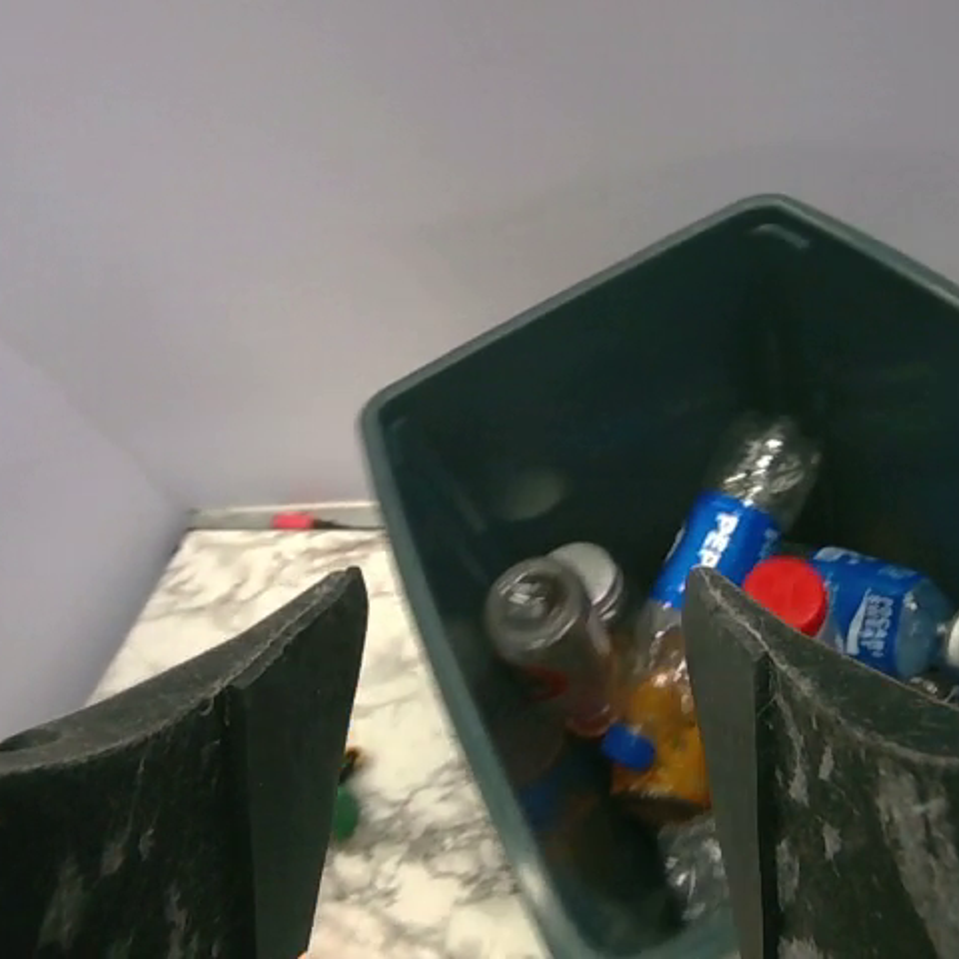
Query: Are both of these false from the camera's view: 'the blue cap seen at (628, 748) is right of the gripper' and 'the gripper is left of the blue cap seen at (628, 748)'?
Options: yes | no
Result: no
Query: With view-space z negative in front of the camera, would the red cap seen at (782, 584) or the blue cap seen at (628, 748) have a z of greater magnitude? Answer the blue cap seen at (628, 748) or the red cap seen at (782, 584).
Options: the blue cap | the red cap
Result: the blue cap
Query: If you push the blue cap seen at (628, 748) toward the centre of the photo, on which side of it are you, left or right?
Options: left | right
Result: right
